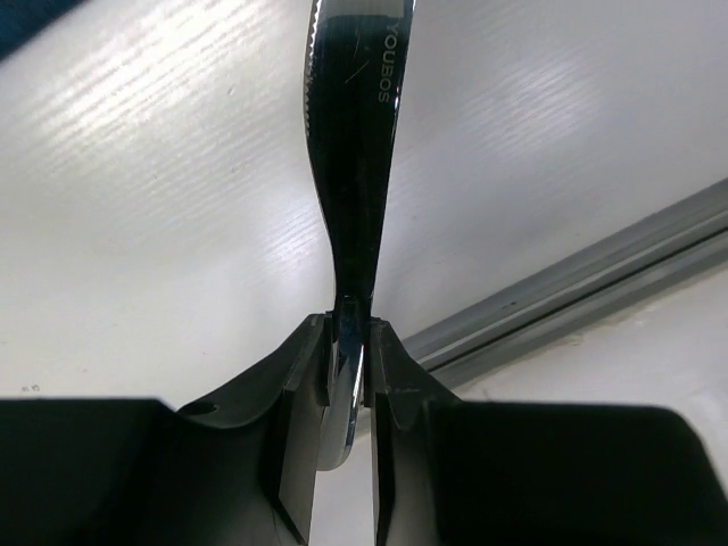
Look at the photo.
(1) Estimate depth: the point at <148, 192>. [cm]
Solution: 18.2
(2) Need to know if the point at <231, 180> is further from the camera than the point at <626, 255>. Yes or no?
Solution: No
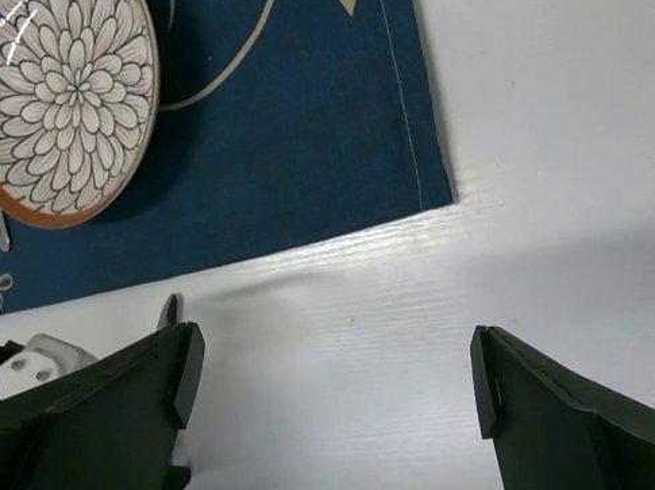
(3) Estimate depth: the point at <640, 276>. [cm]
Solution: 26.8
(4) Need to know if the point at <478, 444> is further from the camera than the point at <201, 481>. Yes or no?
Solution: No
